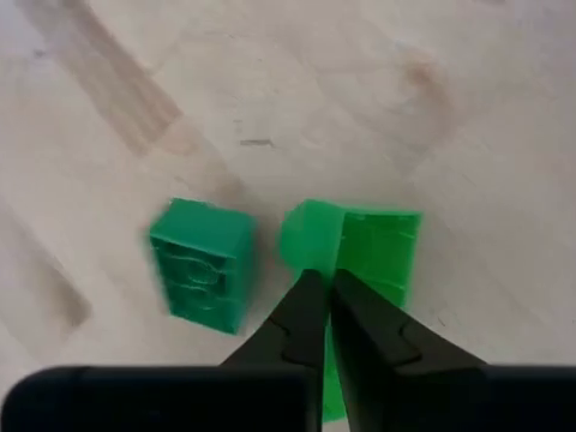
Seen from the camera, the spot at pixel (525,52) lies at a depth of 11.5 cm.
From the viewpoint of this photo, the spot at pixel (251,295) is 14.0 cm away.
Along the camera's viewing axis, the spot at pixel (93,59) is 13.7 cm out.
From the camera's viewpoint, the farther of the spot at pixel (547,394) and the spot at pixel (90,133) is the spot at pixel (90,133).
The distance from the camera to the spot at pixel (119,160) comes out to 14.1 cm.
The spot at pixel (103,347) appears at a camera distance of 15.4 cm.
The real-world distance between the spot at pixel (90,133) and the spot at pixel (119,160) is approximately 1.4 cm.
